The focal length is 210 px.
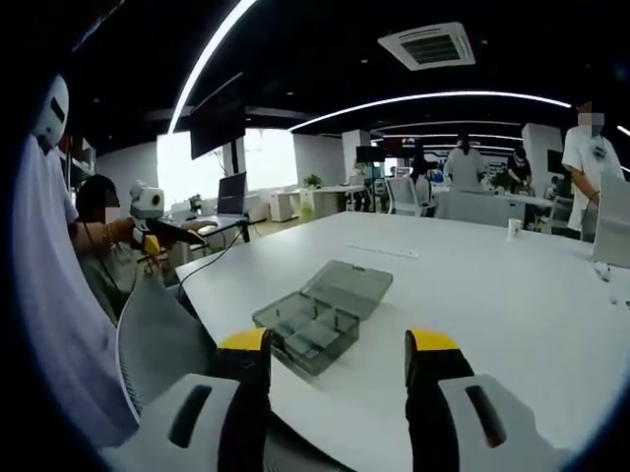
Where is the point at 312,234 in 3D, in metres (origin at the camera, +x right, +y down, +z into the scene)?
(-0.087, -0.028, 1.018)

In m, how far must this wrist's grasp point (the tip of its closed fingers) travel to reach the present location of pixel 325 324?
0.202

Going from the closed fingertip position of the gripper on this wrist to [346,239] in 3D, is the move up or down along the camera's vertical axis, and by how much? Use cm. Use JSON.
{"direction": "up", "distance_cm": 5.9}

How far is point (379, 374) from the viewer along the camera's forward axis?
0.251m

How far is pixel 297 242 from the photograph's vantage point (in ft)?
2.990

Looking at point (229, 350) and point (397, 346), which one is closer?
point (229, 350)

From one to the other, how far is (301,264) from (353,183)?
4.393 metres

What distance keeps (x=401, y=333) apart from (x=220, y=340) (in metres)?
0.341

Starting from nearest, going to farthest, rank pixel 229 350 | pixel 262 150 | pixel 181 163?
pixel 229 350 < pixel 181 163 < pixel 262 150

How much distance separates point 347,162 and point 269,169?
7.817 feet

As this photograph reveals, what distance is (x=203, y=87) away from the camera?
218.8 cm

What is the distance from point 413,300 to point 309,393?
0.297 metres

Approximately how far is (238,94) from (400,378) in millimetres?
1140

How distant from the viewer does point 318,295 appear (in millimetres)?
412

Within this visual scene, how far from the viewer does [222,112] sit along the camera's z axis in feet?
2.655

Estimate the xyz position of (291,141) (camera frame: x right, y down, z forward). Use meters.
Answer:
(-1.098, -2.838, 5.398)

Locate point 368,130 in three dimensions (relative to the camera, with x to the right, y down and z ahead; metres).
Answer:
(1.152, -3.307, 5.553)

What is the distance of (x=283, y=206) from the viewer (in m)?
5.021

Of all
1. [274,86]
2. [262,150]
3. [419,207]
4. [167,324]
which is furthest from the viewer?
[262,150]

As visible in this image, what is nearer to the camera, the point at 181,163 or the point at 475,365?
the point at 475,365

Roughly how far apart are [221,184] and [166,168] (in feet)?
12.009

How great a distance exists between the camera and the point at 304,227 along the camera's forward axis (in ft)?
3.873

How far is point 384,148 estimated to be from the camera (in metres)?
2.860

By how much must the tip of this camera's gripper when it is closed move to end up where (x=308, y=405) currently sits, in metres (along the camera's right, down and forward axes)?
(-0.040, 0.162, 0.080)

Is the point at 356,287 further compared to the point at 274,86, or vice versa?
the point at 274,86

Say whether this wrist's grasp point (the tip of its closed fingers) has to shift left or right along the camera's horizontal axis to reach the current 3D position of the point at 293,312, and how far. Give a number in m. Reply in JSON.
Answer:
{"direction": "left", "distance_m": 0.076}

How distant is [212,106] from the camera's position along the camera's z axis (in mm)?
838
